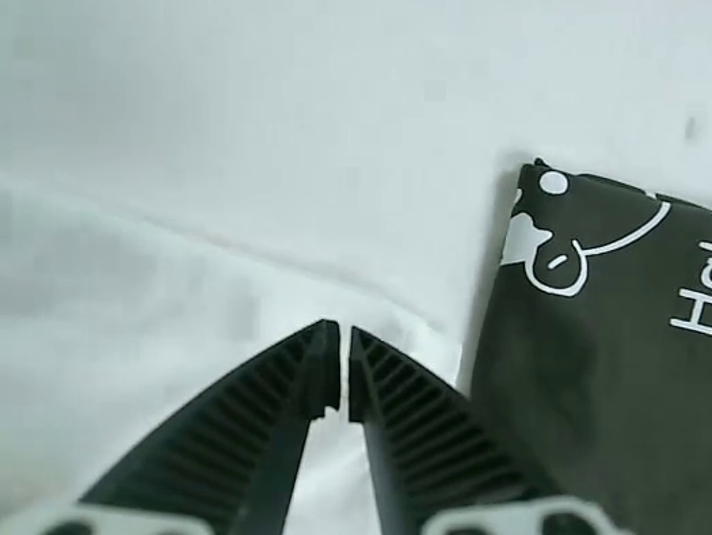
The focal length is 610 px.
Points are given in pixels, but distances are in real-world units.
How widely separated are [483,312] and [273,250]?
0.095 metres

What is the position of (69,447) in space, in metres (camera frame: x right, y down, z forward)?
(-0.116, 0.073, 0.256)

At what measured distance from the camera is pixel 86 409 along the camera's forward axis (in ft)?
0.840

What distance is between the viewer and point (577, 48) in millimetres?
269

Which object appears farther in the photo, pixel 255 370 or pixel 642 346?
pixel 642 346

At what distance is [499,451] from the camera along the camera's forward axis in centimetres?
9.3

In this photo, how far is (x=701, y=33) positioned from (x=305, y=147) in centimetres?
18.8

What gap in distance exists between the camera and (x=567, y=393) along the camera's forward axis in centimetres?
24.0

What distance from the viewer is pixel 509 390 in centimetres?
24.6

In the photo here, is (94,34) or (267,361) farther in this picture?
(94,34)

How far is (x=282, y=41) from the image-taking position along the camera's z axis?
26.2cm

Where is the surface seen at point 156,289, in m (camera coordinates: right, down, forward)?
(-0.083, 0.009, 0.258)

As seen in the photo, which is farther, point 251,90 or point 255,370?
point 251,90

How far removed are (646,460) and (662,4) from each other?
0.199 metres

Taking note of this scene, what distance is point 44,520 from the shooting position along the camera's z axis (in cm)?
7.6

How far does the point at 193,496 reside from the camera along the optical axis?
8.5 centimetres

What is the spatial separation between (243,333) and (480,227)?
112mm

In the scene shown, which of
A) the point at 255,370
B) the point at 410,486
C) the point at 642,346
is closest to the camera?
the point at 410,486

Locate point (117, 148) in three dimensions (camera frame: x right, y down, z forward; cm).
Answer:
(-9.9, -4.9, 25.7)

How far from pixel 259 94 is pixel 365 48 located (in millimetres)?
50

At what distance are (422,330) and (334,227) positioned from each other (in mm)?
59

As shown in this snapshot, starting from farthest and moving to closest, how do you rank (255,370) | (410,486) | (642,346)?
1. (642,346)
2. (255,370)
3. (410,486)

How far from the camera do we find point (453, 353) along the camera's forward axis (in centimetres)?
26.5
